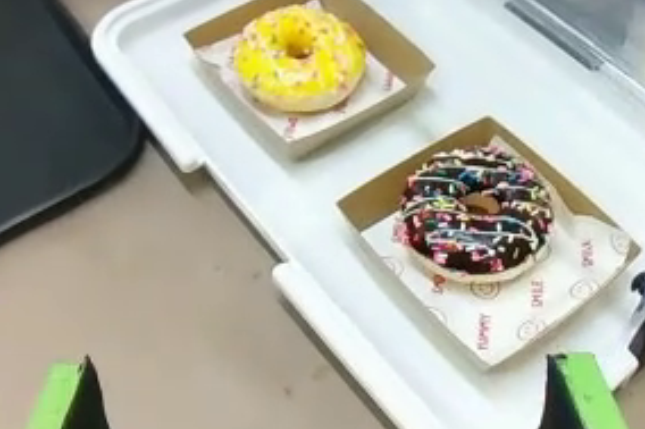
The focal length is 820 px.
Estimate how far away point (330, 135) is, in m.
0.555
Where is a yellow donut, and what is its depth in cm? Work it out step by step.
Location: (296, 60)
Edge pixels: (235, 60), (364, 60)
Size in pixels = 364 − 235 = 129 px
Physical size ≈ 9.2 cm
Depth = focal length × physical size ÷ size in pixels = 820 × 9.2 ÷ 129 = 58.5 cm
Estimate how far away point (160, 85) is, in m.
0.598
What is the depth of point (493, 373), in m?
0.446
